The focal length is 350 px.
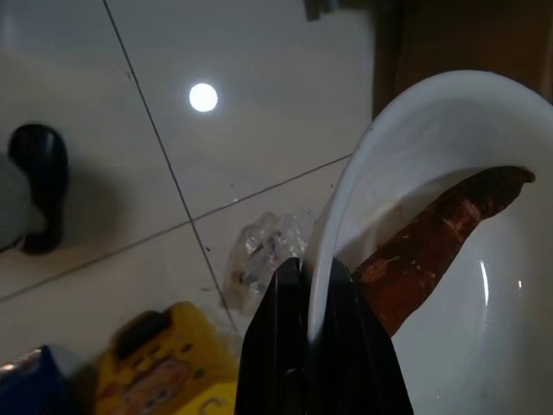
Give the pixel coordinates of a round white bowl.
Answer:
(448, 172)

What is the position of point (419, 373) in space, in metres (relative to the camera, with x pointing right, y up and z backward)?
(0.060, -0.072, -0.146)

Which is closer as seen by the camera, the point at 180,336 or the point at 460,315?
the point at 460,315

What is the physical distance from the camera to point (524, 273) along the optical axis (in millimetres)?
164

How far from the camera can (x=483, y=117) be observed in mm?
132

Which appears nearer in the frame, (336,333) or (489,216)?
(336,333)

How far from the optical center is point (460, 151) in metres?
0.14

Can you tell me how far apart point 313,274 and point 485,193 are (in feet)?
0.33

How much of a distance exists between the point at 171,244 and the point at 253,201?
0.17m

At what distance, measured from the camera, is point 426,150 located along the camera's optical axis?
13.9cm

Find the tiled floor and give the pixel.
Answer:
[130, 172]

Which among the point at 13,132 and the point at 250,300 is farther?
the point at 250,300

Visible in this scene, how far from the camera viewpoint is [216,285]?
68.5 centimetres

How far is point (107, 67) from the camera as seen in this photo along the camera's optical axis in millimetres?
553

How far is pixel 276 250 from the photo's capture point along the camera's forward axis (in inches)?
27.31

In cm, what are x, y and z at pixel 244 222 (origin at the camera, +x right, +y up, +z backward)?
(-6.4, -4.0, -68.7)

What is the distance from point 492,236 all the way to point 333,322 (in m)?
0.13

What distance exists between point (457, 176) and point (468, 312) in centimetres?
6.3

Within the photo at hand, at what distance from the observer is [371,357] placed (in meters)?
0.07
